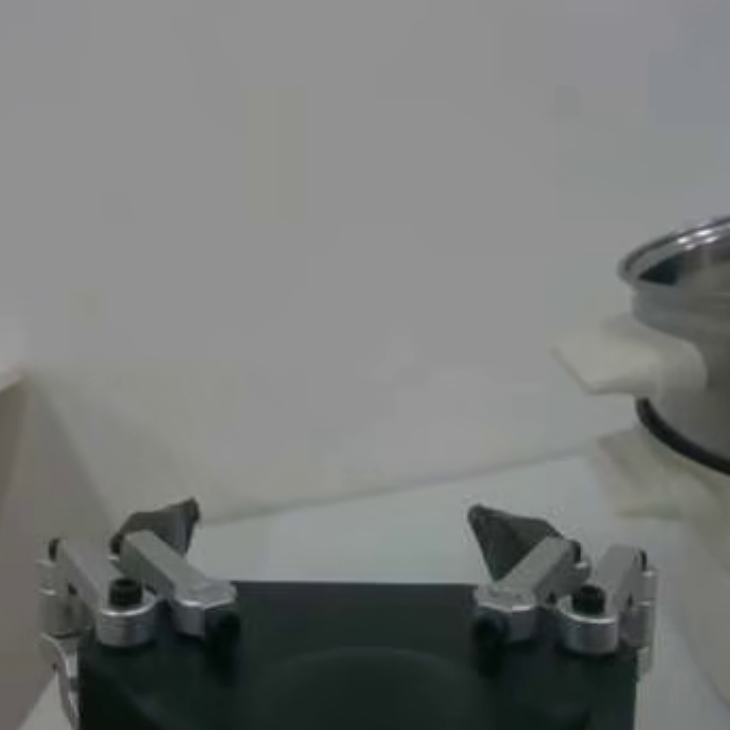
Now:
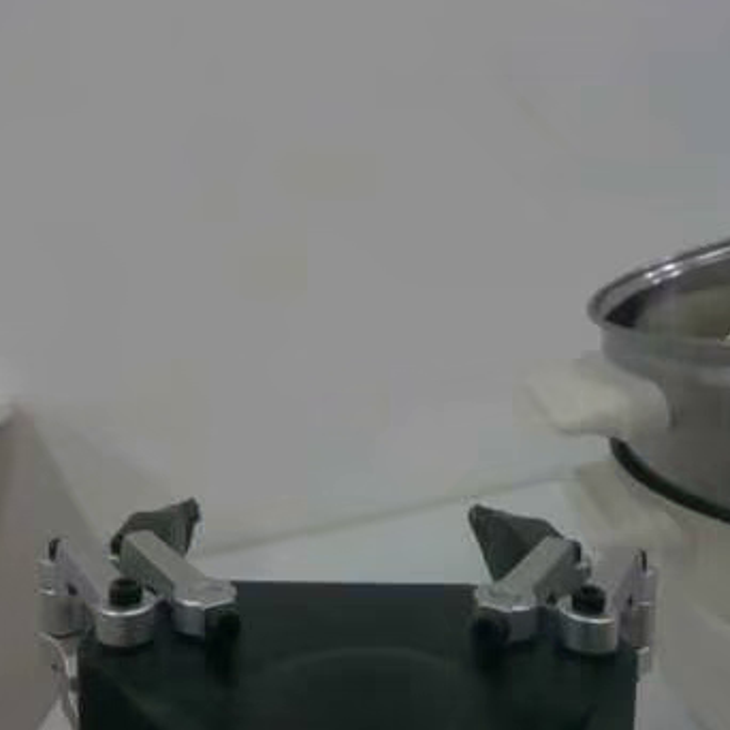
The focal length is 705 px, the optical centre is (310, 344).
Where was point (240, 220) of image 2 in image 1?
[254, 185]
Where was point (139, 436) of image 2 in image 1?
[148, 402]
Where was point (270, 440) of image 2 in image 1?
[280, 409]
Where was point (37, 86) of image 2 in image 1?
[50, 43]
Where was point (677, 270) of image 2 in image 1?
[712, 235]
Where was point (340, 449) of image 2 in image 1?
[351, 420]
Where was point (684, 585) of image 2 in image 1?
[708, 554]
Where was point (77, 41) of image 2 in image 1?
out of view
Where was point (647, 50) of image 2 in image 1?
[678, 15]
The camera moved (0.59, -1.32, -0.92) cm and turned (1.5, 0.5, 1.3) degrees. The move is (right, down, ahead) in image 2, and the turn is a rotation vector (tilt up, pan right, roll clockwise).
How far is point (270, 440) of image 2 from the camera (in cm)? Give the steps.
Same point in image 1: (280, 409)
Lens distortion: small
Corrected for the turn = (280, 409) rotated by (-1.5, -0.5, -1.3) degrees = (275, 428)
Disparity in y = 428 - 440 = -12 px
Pixels from centre = 428 - 344 = 84 px
Depth = (focal length · move down - pixels from centre · move ahead) / disparity = (705 · (-1.32) - 84 · (-0.92)) / (-12) = (-930.6 - (-77.28)) / (-12) = -853.32 / (-12) = 71.1 cm
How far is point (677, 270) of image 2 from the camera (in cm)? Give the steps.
Same point in image 1: (712, 235)
Lens distortion: small
Corrected for the turn = (712, 235) rotated by (-1.5, -0.5, -1.3) degrees = (700, 245)
Disparity in y = 245 - 270 = -25 px
Pixels from centre = 245 - 344 = -99 px
Depth = (focal length · move down - pixels from centre · move ahead) / disparity = (705 · (-1.32) - (-99) · (-0.92)) / (-25) = (-930.6 - 91.08) / (-25) = -1021.68 / (-25) = 40.9 cm
